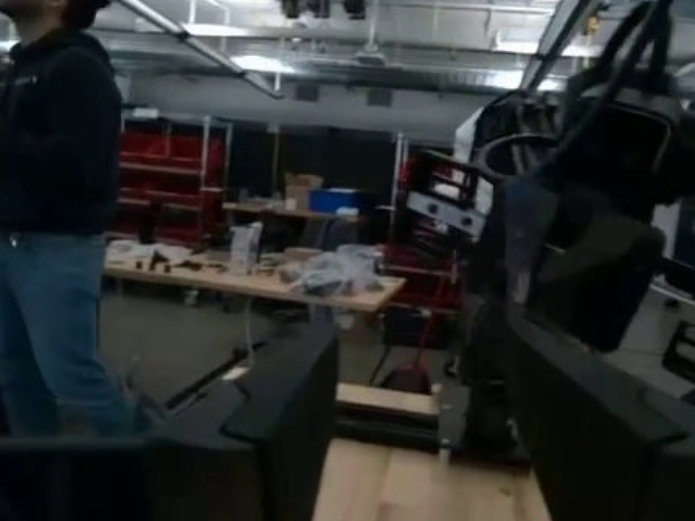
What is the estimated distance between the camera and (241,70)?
4.815 m

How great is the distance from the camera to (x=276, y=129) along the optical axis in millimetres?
4685

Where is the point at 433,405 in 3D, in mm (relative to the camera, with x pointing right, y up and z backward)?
(124, -208, -712)

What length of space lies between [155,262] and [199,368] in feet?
2.773

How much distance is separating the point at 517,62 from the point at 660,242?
4823 millimetres

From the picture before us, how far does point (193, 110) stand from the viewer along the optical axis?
4836mm

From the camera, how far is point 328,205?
3.716 meters

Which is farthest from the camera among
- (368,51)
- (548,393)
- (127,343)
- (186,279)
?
(368,51)

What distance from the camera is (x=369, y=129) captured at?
184.25 inches

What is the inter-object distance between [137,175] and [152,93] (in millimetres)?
902

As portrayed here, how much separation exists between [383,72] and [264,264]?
3054 mm

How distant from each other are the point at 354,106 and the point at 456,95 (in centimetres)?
96.6

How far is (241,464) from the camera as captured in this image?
5.4 cm

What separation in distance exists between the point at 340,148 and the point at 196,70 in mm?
1620

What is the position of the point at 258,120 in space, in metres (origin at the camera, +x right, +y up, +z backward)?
(-0.827, 1.319, -4.785)

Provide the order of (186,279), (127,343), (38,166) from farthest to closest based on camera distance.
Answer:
(127,343) → (186,279) → (38,166)

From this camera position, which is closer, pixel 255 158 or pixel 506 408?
pixel 506 408

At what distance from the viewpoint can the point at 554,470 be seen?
81 millimetres

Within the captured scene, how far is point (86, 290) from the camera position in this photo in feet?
4.385

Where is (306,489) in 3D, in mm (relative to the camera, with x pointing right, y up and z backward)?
(-6, -36, -80)

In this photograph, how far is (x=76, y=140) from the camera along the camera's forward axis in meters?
1.223

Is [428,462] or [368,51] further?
[368,51]

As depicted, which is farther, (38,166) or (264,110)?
(264,110)
